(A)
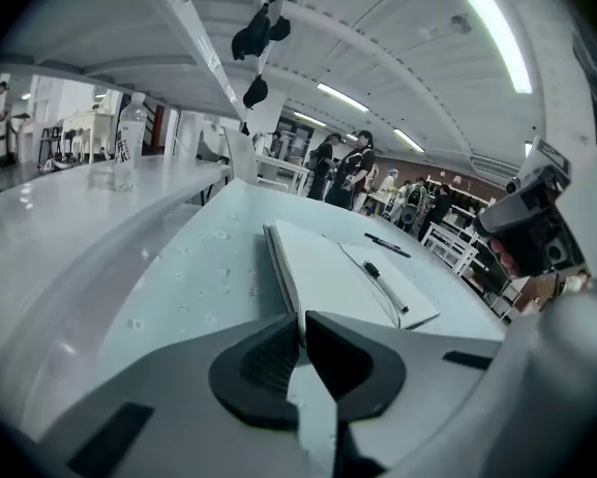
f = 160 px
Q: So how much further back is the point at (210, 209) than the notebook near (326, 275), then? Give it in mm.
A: Something like 41 millimetres.
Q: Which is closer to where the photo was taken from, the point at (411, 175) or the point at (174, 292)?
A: The closer one is the point at (174, 292).
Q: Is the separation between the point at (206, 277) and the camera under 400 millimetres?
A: Yes.
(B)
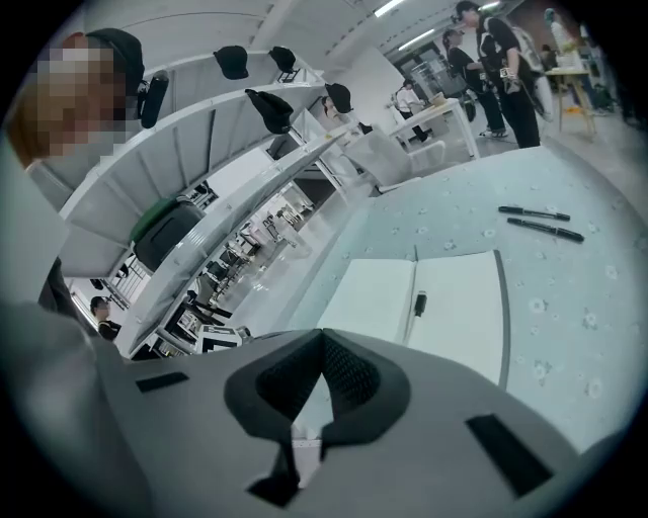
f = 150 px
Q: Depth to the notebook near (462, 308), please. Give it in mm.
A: Close to 164 millimetres.
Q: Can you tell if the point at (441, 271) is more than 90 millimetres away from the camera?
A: Yes.
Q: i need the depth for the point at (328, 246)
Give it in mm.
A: About 656 millimetres.
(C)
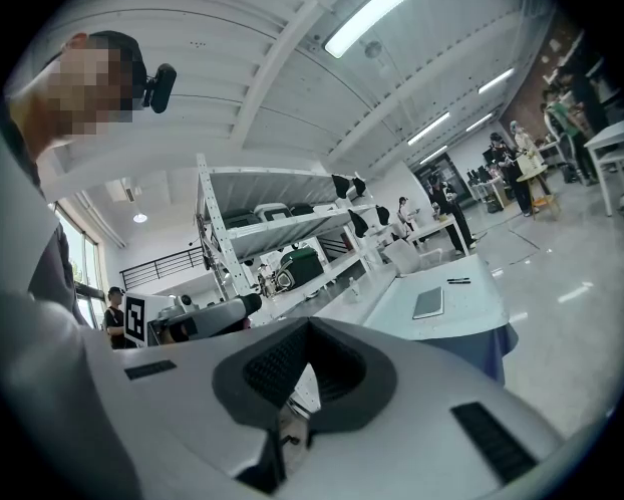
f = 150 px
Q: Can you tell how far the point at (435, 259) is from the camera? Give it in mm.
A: 1524 millimetres from the camera.
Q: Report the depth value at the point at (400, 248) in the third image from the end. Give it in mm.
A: 481 millimetres.
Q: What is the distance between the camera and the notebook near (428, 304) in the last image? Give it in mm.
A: 649 millimetres.
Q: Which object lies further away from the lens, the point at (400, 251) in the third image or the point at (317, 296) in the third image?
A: The point at (317, 296) in the third image lies farther out.
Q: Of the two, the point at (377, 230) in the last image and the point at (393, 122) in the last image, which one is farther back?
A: The point at (377, 230) in the last image is further away.
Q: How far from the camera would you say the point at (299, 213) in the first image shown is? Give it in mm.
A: I'd say 447 millimetres.
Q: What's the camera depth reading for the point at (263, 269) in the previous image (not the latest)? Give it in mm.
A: 2893 millimetres from the camera.
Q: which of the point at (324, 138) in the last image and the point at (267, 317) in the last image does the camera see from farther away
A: the point at (324, 138) in the last image
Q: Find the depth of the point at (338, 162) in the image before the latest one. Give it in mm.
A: It's about 1482 millimetres away.
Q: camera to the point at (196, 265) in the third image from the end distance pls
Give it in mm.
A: Roughly 153 millimetres.
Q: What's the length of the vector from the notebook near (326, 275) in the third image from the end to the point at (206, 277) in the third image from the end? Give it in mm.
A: The distance is about 144 millimetres.
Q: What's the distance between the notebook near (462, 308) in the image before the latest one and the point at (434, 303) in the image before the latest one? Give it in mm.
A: Around 42 millimetres, point to point.
